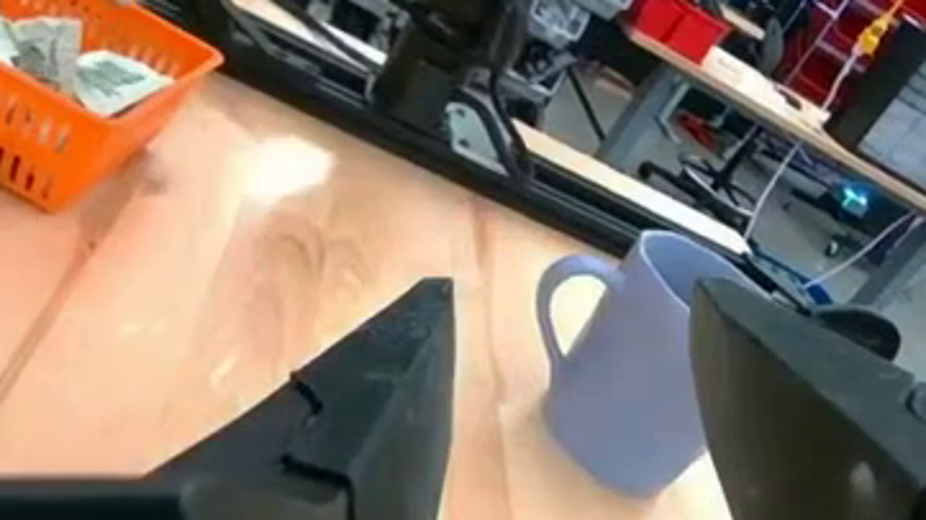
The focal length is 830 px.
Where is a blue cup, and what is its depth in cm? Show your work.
Pixel: (619, 408)
Edge pixels: (592, 475), (659, 231)
Apparent size = √((659 - 592)² + (475 - 231)²) = 253 px
Physical size ≈ 11.5 cm
Distance = focal length × physical size / apparent size = 830 × 11.5 / 253 = 37.7 cm
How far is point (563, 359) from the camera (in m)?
0.39
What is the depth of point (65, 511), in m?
0.04
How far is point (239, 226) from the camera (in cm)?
39.7
